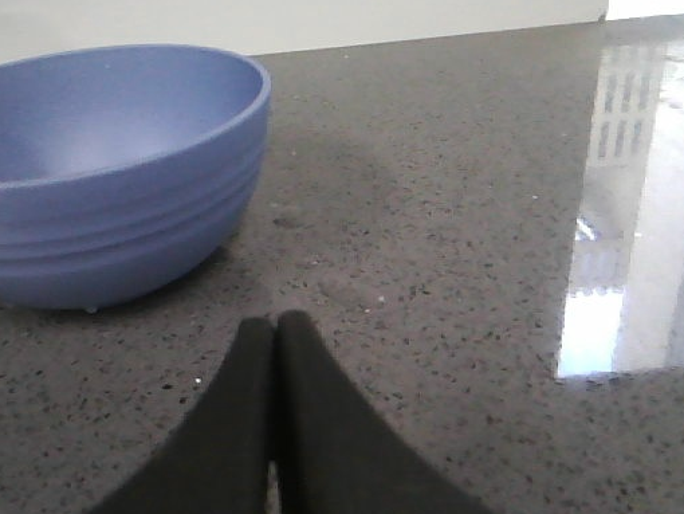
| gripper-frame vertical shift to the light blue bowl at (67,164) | 3.1 cm down. |
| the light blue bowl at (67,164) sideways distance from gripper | 10.0 cm left. |
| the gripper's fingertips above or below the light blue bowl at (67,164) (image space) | Below. |
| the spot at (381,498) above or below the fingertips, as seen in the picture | Below. |
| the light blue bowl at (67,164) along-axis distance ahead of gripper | 20.2 cm. |
